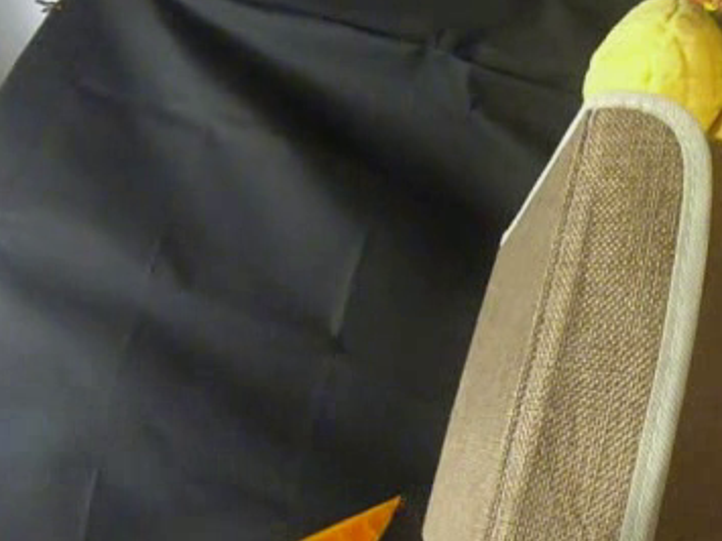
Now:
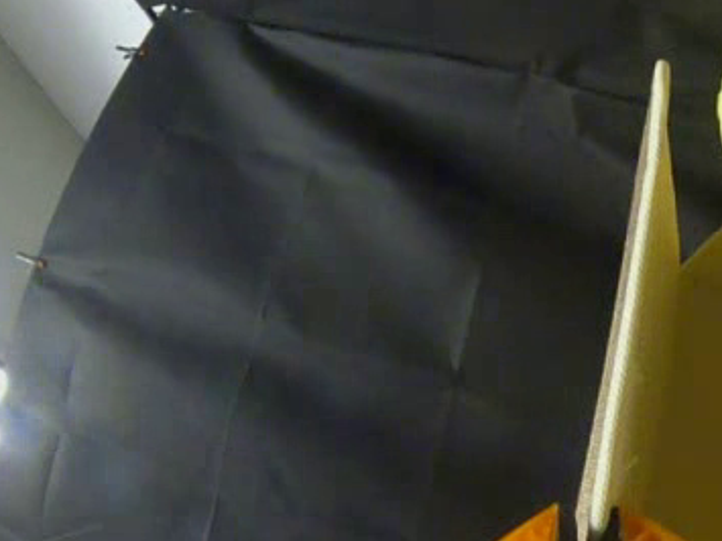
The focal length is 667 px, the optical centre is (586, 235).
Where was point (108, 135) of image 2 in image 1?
[20, 87]
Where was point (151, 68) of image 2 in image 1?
[67, 23]
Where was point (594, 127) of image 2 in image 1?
[486, 102]
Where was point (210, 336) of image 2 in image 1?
[100, 293]
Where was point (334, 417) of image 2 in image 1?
[213, 378]
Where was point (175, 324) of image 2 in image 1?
[69, 280]
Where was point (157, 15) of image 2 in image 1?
out of view
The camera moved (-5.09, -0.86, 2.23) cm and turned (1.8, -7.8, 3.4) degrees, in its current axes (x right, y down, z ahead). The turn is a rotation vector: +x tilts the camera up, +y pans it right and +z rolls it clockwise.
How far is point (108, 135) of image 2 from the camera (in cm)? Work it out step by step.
In image 1: (20, 87)
Lens distortion: too large to triangulate
Depth by eye ≈ 113.7 cm
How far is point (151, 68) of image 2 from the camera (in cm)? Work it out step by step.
In image 1: (67, 23)
Lens distortion: too large to triangulate
Depth by eye ≈ 119.4 cm
